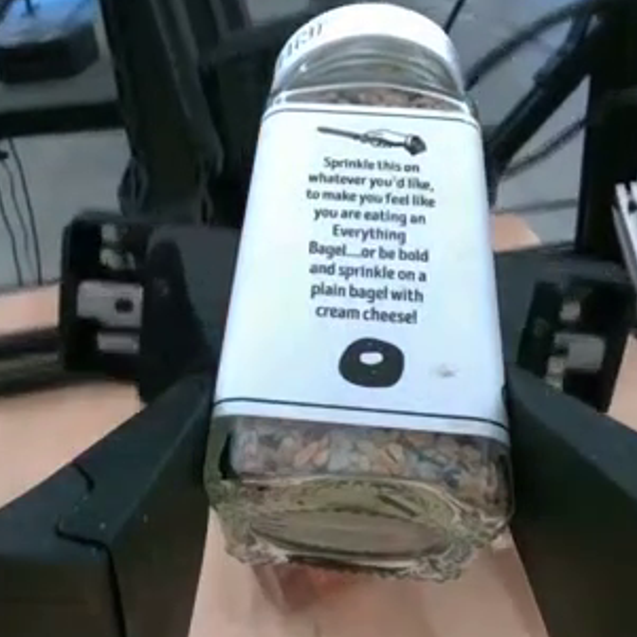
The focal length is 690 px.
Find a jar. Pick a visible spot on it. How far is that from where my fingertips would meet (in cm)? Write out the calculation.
Where the fingertips would meet: pixel (344, 396), depth ~ 11.0 cm
Jar: pixel (356, 462), depth ~ 8.9 cm
Forward = object depth - fingertip depth = 8.9 - 11.0 = -2.1 cm
Right of the fingertips ~ 0.0 cm
Down from the fingertips ~ 0.5 cm
Total distance = sqrt(forward**2 + right**2 + down**2) = sqrt((-2.1)**2 + 0.0**2 + 0.5**2) = 2.2 cm
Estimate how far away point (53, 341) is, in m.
0.608
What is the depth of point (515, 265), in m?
0.205
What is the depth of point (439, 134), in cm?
12.3
